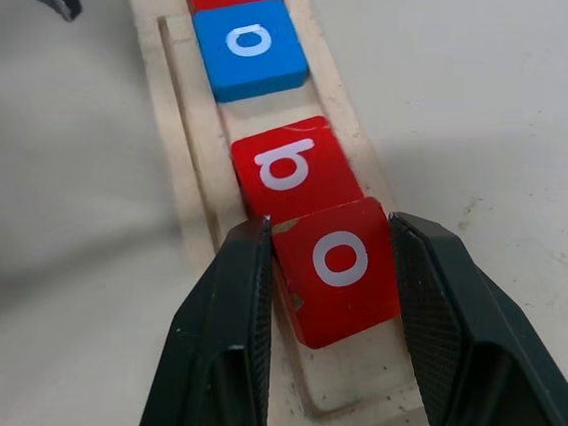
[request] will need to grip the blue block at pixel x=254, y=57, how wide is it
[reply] 1.2 inches.
